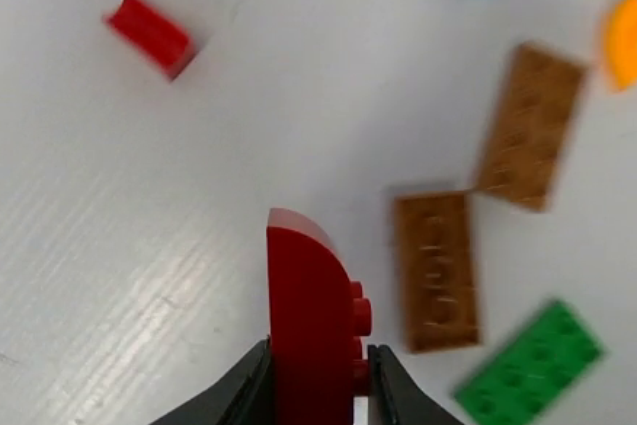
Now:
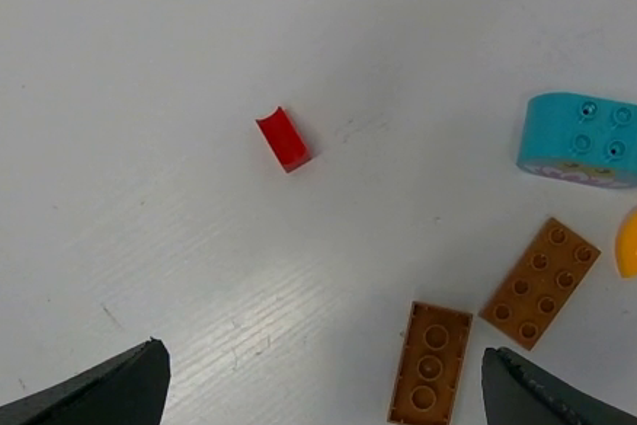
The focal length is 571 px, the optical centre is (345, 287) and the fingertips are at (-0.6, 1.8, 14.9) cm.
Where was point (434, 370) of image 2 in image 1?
[442, 273]
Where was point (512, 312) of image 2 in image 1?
[513, 171]
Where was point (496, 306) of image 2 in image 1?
[494, 170]
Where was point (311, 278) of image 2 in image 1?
[252, 211]
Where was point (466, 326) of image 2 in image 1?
[462, 208]
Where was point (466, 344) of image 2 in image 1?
[468, 229]
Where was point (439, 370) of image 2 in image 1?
[448, 271]
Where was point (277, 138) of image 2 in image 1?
[144, 35]
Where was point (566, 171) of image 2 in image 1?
out of view
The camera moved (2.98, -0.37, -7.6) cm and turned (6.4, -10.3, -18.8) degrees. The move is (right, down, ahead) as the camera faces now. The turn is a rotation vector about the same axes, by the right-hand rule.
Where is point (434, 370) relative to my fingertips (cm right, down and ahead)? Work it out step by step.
Same point in image 1: (442, 273)
Lens distortion: small
Without the rotation = (442, 273) rotated by (-6.4, 10.3, 18.8) degrees = (540, 388)
Shift in x = 540 - 434 = 106 px
Pixels from centre = 540 - 345 = 195 px
Depth = (focal length · move right - pixels from centre · move ahead) / shift = (571 · 2.98 - 195 · (-7.6)) / 106 = (1701.58 - (-1482)) / 106 = 3183.58 / 106 = 30.0 cm
Right of the camera = (x - centre x) · depth / focal length = (434 - 345) · 30.0 / 571 = 4.7 cm
Down from the camera = (y - centre y) · depth / focal length = (370 - 287) · 30.0 / 571 = 4.4 cm
Offset = (right, down, depth) - fingertips = (4.7, 4.4, 30.0) - (-0.6, 1.8, 14.9) = (5.3, 2.6, 15.1) cm
Between the fingers? no
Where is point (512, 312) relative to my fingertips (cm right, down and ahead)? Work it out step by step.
Same point in image 1: (513, 171)
Lens distortion: small
Without the rotation = (513, 171) rotated by (-6.4, 10.3, 18.8) degrees = (648, 310)
Shift in x = 648 - 512 = 136 px
Pixels from centre = 648 - 345 = 303 px
Depth = (focal length · move right - pixels from centre · move ahead) / shift = (571 · 2.98 - 303 · (-7.6)) / 136 = (1701.58 - (-2302.8)) / 136 = 4004.38 / 136 = 29.4 cm
Right of the camera = (x - centre x) · depth / focal length = (512 - 345) · 29.4 / 571 = 8.6 cm
Down from the camera = (y - centre y) · depth / focal length = (312 - 287) · 29.4 / 571 = 1.3 cm
Offset = (right, down, depth) - fingertips = (8.6, 1.3, 29.4) - (-0.6, 1.8, 14.9) = (9.2, -0.5, 14.5) cm
Between the fingers? no
